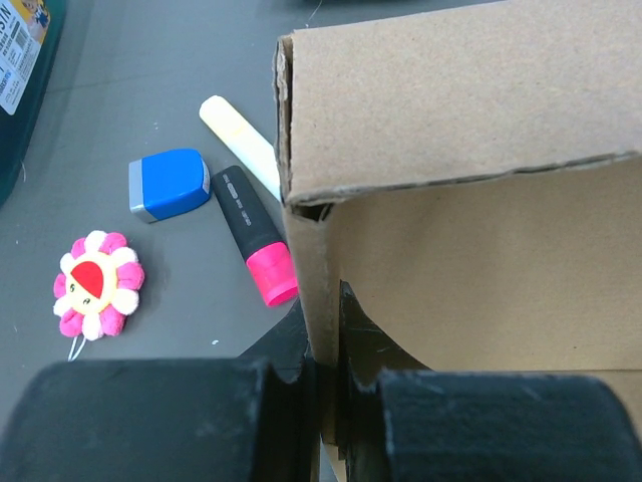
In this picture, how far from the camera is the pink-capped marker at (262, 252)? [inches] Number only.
9.4
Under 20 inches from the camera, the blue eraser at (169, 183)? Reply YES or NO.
YES
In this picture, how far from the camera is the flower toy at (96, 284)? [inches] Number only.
9.6
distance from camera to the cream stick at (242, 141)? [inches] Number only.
11.0
